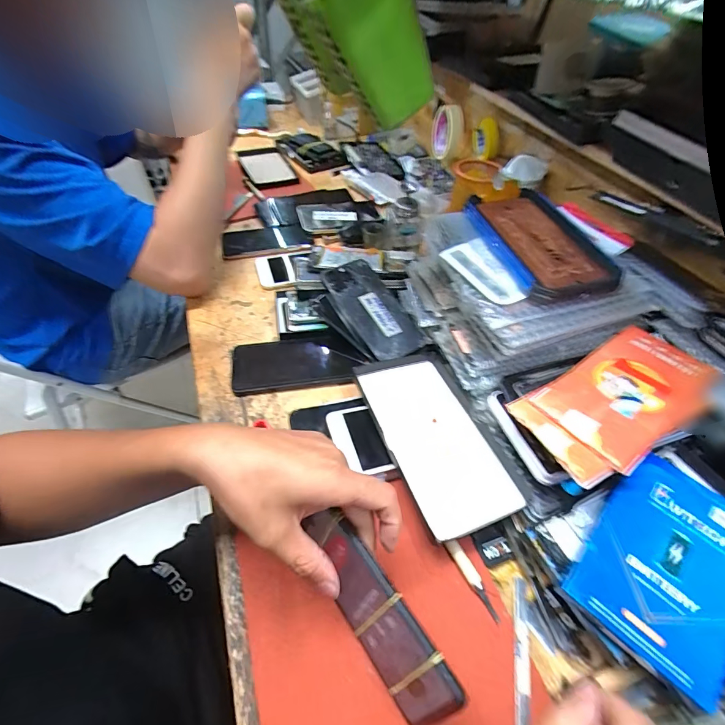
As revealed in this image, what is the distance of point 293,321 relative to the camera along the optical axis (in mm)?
503

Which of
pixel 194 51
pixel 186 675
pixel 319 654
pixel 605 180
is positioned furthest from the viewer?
pixel 194 51

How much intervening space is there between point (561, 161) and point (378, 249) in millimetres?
281

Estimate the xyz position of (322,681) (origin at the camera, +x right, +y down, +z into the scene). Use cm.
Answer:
(-3.0, 23.6, 27.8)

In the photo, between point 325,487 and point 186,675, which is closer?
point 325,487

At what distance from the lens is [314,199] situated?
0.708m

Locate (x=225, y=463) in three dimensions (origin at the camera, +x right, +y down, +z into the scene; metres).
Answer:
(-0.091, 0.067, 0.249)

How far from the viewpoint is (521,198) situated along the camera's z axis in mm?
426

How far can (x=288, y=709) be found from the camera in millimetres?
270

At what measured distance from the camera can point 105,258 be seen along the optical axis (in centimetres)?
47.8

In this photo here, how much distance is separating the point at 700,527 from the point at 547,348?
186 mm

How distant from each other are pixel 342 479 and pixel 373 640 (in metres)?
0.129

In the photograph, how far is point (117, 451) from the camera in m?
0.284

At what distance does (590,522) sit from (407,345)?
0.853ft

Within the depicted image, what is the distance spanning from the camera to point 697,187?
348 millimetres

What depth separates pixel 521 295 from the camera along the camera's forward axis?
1.170ft

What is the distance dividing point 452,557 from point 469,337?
0.719 feet

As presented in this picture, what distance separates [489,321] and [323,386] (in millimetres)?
210

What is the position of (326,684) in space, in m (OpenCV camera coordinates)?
(-0.026, 0.238, 0.277)

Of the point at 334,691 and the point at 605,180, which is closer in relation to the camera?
the point at 334,691

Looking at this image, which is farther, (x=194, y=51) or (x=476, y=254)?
(x=194, y=51)

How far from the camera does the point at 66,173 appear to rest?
0.417 metres

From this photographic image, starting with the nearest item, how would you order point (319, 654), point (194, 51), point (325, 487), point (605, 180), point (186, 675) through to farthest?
point (325, 487) < point (319, 654) < point (186, 675) < point (605, 180) < point (194, 51)
